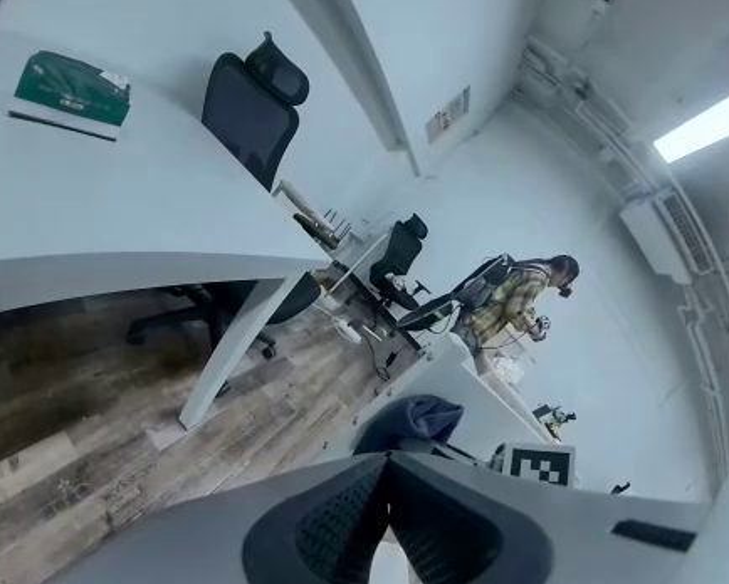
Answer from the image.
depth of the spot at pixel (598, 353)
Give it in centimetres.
215.2 cm

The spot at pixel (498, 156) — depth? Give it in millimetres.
2499 mm

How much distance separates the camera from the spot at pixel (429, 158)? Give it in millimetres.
2462 mm

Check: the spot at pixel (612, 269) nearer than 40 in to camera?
nope

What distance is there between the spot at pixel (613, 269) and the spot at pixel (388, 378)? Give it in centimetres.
276.0 cm

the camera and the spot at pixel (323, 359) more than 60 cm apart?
yep

